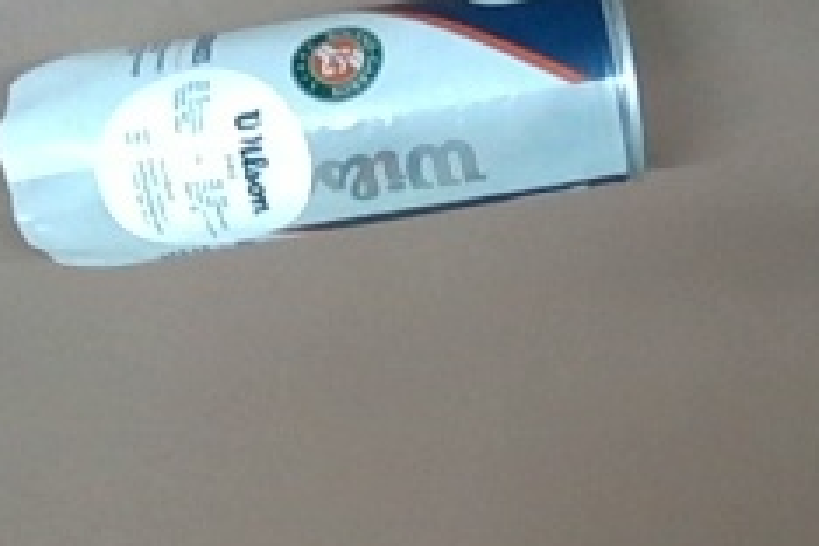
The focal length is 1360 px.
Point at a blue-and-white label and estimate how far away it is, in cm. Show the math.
Position in the image: (327, 124)
Endpoints: (2, 177), (634, 72)
Apparent size = √((634 − 2)² + (177 − 72)²) = 641 px
Actual size ≈ 21.1 cm
Depth = focal length × actual size / apparent size = 1360 × 21.1 / 641 = 44.8 cm
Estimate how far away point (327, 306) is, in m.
0.531
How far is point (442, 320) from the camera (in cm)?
53.2
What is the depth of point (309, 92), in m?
0.439
